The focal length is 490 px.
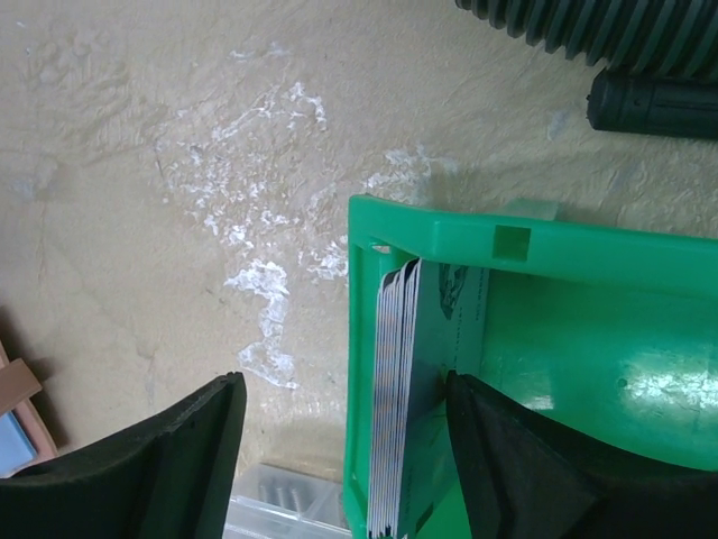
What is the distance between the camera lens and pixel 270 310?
21.9cm

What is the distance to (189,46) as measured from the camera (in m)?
0.21

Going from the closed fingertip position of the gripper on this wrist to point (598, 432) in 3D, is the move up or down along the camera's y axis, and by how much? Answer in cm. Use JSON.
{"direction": "down", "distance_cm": 2.1}

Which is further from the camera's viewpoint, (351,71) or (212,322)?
(212,322)

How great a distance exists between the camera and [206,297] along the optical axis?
0.757 ft

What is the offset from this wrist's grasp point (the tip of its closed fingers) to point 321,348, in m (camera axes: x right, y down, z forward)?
(-0.012, -0.003, 0.067)

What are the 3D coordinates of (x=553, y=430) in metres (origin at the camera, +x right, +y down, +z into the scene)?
(0.037, 0.031, 0.093)

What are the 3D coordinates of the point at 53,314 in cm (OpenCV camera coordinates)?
(-17.7, 2.6, 27.6)

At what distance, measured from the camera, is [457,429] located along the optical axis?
13.5 cm

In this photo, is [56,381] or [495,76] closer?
[495,76]

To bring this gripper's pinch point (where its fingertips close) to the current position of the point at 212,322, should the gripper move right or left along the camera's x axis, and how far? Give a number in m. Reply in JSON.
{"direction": "left", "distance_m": 0.066}

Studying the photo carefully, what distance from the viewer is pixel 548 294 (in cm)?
17.0

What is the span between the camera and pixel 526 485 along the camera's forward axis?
0.272 ft

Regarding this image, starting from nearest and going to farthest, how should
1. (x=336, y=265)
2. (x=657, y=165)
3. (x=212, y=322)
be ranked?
(x=657, y=165), (x=336, y=265), (x=212, y=322)

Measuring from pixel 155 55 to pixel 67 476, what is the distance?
20.2 cm

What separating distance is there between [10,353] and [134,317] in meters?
0.12

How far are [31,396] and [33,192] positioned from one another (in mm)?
131

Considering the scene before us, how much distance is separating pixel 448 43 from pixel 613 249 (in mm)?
108

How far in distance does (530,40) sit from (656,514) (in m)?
0.12

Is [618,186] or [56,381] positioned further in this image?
[56,381]

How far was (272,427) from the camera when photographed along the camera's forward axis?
0.23m

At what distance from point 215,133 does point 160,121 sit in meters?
0.03

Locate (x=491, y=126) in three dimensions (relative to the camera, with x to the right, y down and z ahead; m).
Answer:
(0.046, -0.049, 0.169)

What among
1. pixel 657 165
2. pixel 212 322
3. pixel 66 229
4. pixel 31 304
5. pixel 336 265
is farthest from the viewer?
pixel 31 304

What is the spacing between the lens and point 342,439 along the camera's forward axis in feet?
0.71

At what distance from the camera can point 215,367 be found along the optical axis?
238mm

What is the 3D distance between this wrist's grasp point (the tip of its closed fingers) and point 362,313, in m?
0.03
